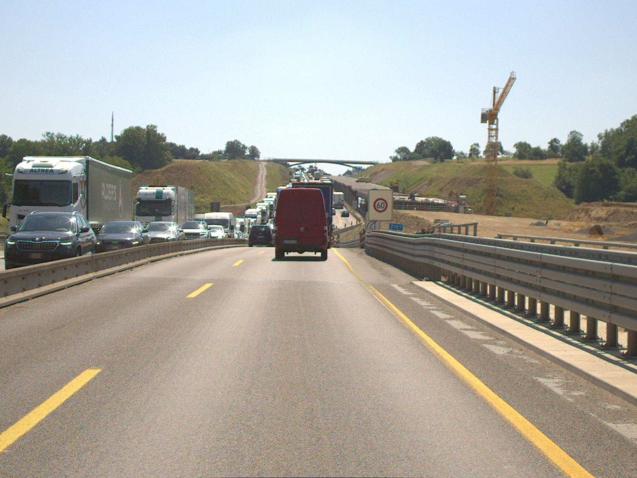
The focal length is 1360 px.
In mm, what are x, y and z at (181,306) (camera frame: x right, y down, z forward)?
(-2293, 1132, 22871)

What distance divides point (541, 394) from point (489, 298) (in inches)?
519

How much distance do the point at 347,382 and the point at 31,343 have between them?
200 inches

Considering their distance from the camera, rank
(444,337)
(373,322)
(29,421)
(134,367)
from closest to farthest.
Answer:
1. (29,421)
2. (134,367)
3. (444,337)
4. (373,322)

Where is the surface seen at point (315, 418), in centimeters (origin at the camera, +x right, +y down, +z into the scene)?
(-2, 136, 1043)

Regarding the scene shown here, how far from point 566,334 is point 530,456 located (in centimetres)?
878

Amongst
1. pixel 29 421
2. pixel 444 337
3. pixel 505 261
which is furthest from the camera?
pixel 505 261

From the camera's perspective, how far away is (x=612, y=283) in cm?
1478

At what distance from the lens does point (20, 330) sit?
18197 millimetres

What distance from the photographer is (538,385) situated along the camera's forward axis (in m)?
12.8

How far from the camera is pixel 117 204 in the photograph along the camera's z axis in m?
58.9

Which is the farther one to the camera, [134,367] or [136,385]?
[134,367]

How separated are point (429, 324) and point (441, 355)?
14.2 ft

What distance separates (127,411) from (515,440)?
309 cm

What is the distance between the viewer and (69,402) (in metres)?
11.2

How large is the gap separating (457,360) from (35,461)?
7248mm

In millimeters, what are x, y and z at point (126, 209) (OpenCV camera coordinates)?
(-8679, -1323, 61436)

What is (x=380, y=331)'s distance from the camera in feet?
60.7

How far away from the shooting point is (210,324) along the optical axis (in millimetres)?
19337

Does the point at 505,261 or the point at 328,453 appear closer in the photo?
the point at 328,453

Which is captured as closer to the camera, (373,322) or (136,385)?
(136,385)

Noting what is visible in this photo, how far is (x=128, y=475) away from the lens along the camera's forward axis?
8.13 meters

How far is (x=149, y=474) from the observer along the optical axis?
8158mm
